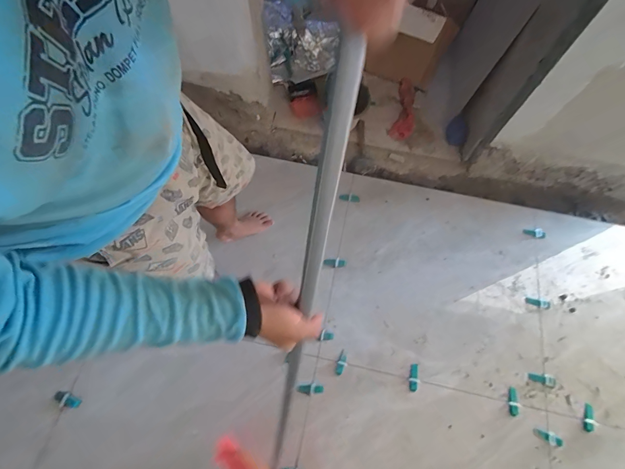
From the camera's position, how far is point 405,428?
102.2cm

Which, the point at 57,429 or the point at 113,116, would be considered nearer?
the point at 113,116

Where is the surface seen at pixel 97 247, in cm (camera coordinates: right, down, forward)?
(-28.0, 1.7, 41.5)

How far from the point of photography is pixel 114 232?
419 mm

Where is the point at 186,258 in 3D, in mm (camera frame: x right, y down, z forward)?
(-230, 44, 578)

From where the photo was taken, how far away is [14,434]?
112.4 centimetres

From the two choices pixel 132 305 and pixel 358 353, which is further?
pixel 358 353

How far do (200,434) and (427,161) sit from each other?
1.39 m

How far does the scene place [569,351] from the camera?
1.10 m

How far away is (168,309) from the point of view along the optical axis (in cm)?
32.8

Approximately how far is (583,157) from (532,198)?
0.34 metres

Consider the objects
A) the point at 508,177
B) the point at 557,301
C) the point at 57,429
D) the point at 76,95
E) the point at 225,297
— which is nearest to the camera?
the point at 76,95

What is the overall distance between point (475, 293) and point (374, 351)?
44.7cm

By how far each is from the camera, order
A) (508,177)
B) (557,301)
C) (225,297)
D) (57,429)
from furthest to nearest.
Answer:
(508,177), (557,301), (57,429), (225,297)

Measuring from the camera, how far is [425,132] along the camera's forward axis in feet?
5.05

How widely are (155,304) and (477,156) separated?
1.38 m

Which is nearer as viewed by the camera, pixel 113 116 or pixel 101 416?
pixel 113 116

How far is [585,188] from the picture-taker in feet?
4.25

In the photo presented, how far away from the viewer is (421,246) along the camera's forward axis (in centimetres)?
128.2

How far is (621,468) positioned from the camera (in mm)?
965

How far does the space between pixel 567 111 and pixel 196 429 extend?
1.57 meters

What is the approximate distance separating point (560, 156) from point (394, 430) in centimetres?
110.2

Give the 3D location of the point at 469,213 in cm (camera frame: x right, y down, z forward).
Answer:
(65.6, -8.9, 132.7)
